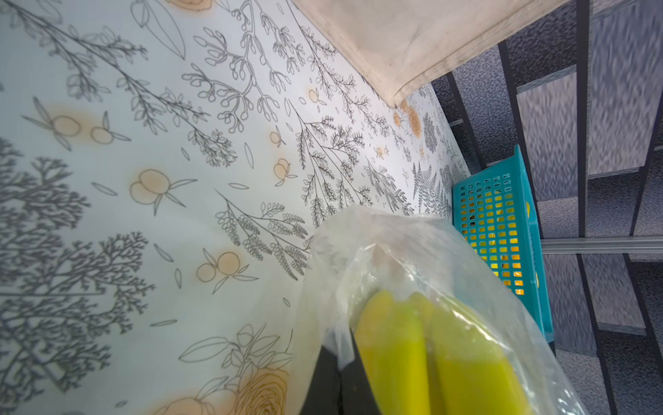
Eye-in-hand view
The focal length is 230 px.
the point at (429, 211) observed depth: 33.4 centimeters
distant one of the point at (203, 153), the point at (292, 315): The point at (292, 315)
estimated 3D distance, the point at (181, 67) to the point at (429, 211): 31.3 centimeters
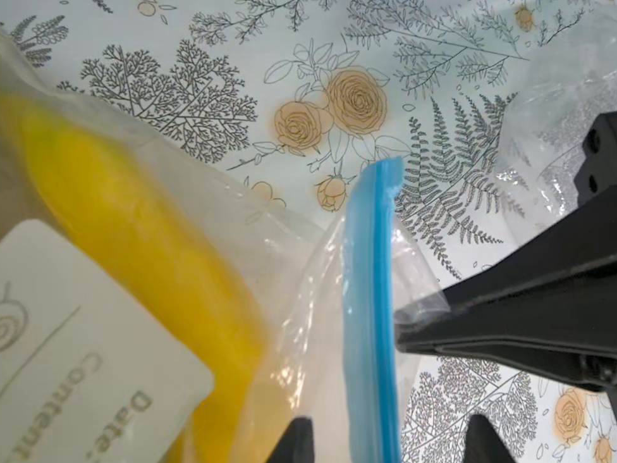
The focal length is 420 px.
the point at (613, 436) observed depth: 27.8 centimeters
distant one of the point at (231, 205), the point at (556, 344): The point at (231, 205)
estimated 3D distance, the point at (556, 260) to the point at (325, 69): 17.4 centimeters
